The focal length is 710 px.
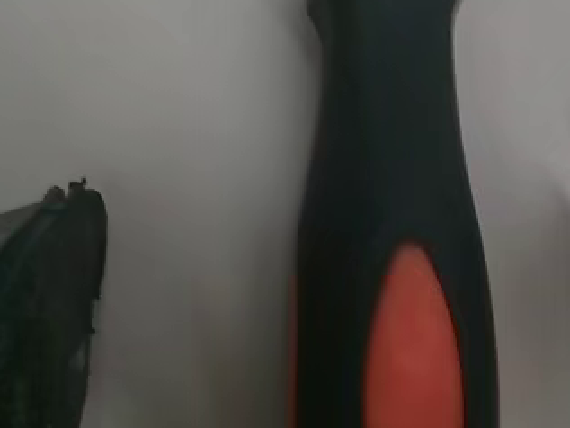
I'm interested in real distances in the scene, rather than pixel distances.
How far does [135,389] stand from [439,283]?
46 mm

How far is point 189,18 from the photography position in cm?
11.0

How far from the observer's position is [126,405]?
0.101m

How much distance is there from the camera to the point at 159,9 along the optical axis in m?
0.110

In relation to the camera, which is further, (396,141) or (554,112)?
(554,112)

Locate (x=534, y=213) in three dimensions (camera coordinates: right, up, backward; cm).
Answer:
(4.0, 0.0, -11.2)

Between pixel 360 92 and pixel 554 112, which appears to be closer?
pixel 360 92

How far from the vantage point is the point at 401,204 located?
8.4 centimetres

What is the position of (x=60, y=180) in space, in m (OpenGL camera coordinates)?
(-0.033, 0.005, -0.105)

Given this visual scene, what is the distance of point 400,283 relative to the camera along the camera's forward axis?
81mm

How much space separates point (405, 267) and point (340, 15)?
0.036 meters

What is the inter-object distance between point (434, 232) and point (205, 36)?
0.164 feet

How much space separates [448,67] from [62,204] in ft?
0.173

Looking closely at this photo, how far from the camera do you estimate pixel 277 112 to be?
109mm

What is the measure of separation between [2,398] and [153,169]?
0.046 metres

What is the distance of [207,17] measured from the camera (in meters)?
0.110

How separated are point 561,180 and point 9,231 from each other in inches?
3.31

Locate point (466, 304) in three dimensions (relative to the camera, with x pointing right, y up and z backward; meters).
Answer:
(0.021, -0.010, -0.083)

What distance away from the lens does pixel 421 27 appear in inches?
3.61

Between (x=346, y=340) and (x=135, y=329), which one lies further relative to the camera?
(x=135, y=329)

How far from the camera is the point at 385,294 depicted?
0.267ft
